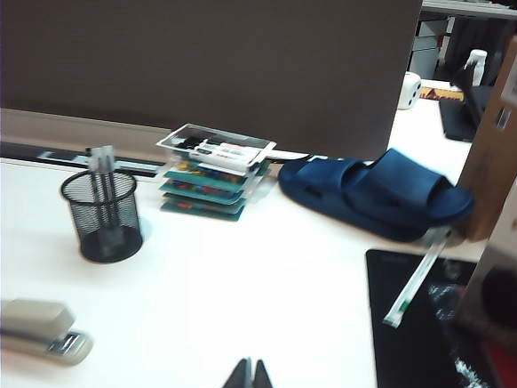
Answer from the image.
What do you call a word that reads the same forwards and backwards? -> A palindrome
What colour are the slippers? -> Dark blue
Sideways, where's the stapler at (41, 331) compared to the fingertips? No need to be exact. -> Probably 24 centimetres to the left.
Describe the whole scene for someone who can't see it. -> A white tabletop holds an assortment of everyday items, including a stapler, a mesh cup, a stack of small cases and a pair of slippers. A dark panel stands behind them, and there are boxes and a flat dark surface on the right. The tips of a gripper show at the bottom edge.
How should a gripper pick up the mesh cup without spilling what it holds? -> Grip it gently around its sides and keep it upright while lifting.
